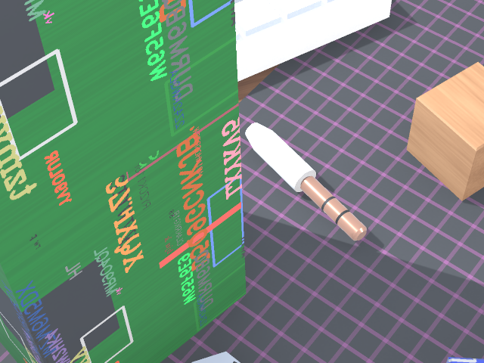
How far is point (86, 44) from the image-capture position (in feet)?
0.586

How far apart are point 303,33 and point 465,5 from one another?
3.03 inches

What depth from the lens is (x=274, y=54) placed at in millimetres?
363

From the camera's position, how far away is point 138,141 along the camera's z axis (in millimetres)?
210

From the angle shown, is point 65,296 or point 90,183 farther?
point 65,296

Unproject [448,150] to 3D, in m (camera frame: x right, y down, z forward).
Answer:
(0.072, -0.011, 0.319)

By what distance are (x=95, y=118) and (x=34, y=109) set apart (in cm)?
1.8

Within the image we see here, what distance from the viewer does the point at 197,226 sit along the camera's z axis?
25.4 cm

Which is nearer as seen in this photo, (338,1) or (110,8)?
(110,8)

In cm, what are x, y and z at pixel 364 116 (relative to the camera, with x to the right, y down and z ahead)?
(4.7, -2.5, 35.3)

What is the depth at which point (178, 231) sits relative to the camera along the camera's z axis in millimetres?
249

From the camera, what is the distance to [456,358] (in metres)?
0.249

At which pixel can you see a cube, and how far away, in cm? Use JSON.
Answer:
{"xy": [452, 131], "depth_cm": 31.1}

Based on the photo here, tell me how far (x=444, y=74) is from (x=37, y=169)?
21.8 centimetres

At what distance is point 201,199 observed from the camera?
247mm

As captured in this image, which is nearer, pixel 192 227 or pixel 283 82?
pixel 192 227

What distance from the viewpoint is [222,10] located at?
0.665 ft

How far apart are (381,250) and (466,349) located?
0.045 m
